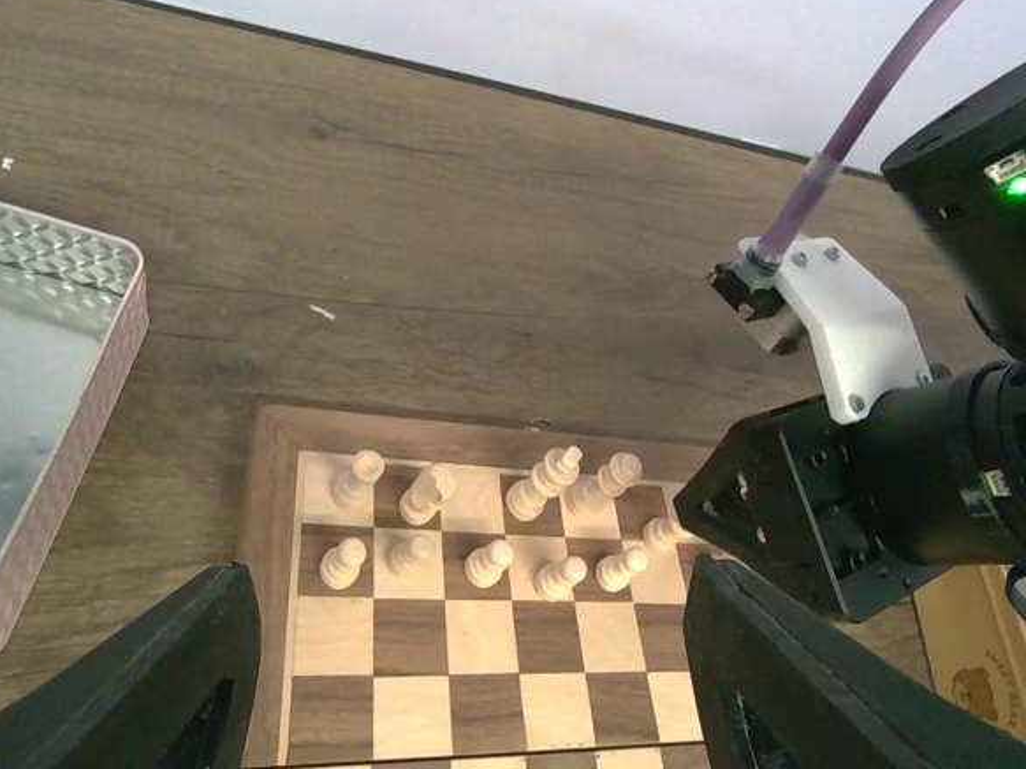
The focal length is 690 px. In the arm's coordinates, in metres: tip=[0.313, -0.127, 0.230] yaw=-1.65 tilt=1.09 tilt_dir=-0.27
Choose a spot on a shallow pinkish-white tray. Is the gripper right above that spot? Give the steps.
Shallow pinkish-white tray: pixel (23, 303)
Going straight down, the gripper lands at: (294, 749)
Gap right in the picture ≈ -0.149 m
Gap up in the picture ≈ 0.179 m
Picture right, in the arm's axes = (cos(yaw), sin(yaw)) = (cos(-1.65), sin(-1.65)) = (-0.079, -0.997)
Picture up, in the arm's axes = (-sin(yaw), cos(yaw)) = (0.997, -0.079)
Move = gap right * picture right + gap up * picture up = -0.149 * (-0.079, -0.997) + 0.179 * (0.997, -0.079) = (0.190, 0.134) m
Goal = tip + move = (0.313, -0.127) + (0.190, 0.134) = (0.503, 0.007) m
Length of the move = sqrt(0.190^2 + 0.134^2) = 0.232 m
Lined up (within 0.02 m)? 0.232 >= 0.02, so no
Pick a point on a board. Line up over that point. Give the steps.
Board: pixel (425, 664)
Going straight down, the gripper lands at: (294, 749)
Gap right in the picture ≈ 0.048 m
Gap up in the picture ≈ 0.031 m
Picture right, in the arm's axes = (cos(yaw), sin(yaw)) = (cos(-1.65), sin(-1.65)) = (-0.079, -0.997)
Picture up, in the arm's axes = (-sin(yaw), cos(yaw)) = (0.997, -0.079)
Move = gap right * picture right + gap up * picture up = 0.048 * (-0.079, -0.997) + 0.031 * (0.997, -0.079) = (0.027, -0.050) m
Goal = tip + move = (0.313, -0.127) + (0.027, -0.050) = (0.340, -0.177) m
Length of the move = sqrt(0.027^2 + (-0.050)^2) = 0.057 m
Already lined up (within 0.02 m)? 0.057 >= 0.02, so no
